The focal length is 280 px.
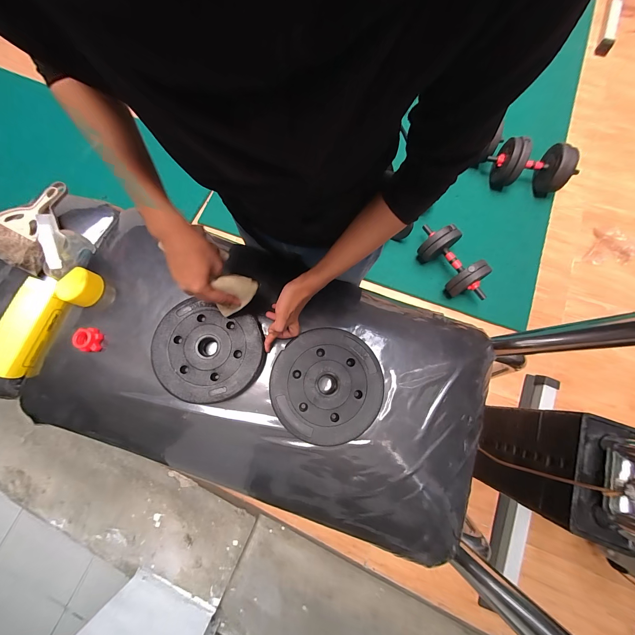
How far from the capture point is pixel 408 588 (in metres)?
0.933

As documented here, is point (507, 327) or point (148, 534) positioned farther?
point (507, 327)

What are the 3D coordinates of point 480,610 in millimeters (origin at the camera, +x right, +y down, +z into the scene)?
(521, 936, 895)

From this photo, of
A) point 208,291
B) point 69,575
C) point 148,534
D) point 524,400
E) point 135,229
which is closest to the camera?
point 208,291

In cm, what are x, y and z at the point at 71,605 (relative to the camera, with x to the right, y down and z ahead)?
(-97.3, 113.9, 110.9)

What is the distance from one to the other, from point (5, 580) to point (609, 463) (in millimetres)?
2128

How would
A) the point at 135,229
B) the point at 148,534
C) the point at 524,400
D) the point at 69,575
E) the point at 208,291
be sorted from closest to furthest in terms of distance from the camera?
the point at 208,291 < the point at 135,229 < the point at 148,534 < the point at 524,400 < the point at 69,575

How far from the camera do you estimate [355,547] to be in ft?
3.233

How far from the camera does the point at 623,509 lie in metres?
0.452

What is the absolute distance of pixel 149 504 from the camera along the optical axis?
38.33 inches

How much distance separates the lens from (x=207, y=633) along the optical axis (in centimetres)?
84.3

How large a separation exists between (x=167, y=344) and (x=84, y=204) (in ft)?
1.394

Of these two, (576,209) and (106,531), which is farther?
(576,209)

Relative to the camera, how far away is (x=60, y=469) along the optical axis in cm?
100.8

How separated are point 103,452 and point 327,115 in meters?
1.267

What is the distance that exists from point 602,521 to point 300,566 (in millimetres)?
886

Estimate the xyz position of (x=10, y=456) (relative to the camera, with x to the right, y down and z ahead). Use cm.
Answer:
(-112.5, 50.8, 102.6)

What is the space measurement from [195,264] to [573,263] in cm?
159.9

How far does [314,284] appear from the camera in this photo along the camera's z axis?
42.8cm

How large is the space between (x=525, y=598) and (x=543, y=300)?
45.74 inches

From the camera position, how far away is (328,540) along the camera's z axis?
3.251 feet

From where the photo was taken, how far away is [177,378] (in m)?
0.467

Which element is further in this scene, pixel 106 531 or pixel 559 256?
pixel 559 256
